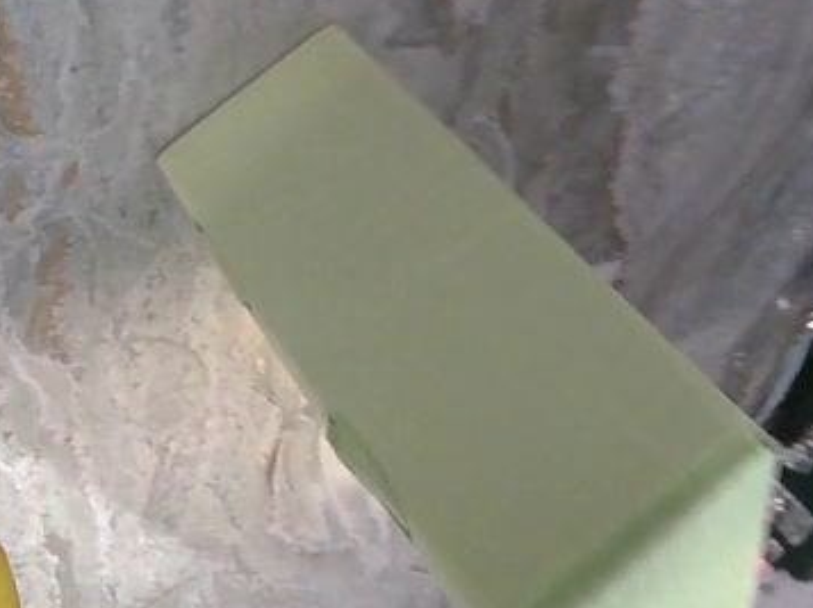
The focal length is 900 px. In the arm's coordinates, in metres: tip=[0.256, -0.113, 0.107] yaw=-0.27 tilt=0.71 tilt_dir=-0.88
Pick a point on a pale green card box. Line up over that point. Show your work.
Pale green card box: at (570, 474)
Spot straight below the gripper: (106, 100)
Error right in the picture: about 0.022 m
Error up in the picture: about -0.006 m
Picture right, in the arm's axes = (cos(yaw), sin(yaw)) = (cos(-0.27), sin(-0.27)) = (0.964, -0.267)
Picture up, in the arm's axes = (-sin(yaw), cos(yaw)) = (0.267, 0.964)
Move = error right * picture right + error up * picture up = 0.022 * (0.964, -0.267) + (-0.006) * (0.267, 0.964) = (0.020, -0.012) m
New position = tip + move = (0.256, -0.113) + (0.020, -0.012) = (0.276, -0.125) m
Distance to move = sqrt(0.020^2 + (-0.012)^2) = 0.023 m
Lined up to begin with (within 0.02 m)? 0.023 >= 0.02, so no
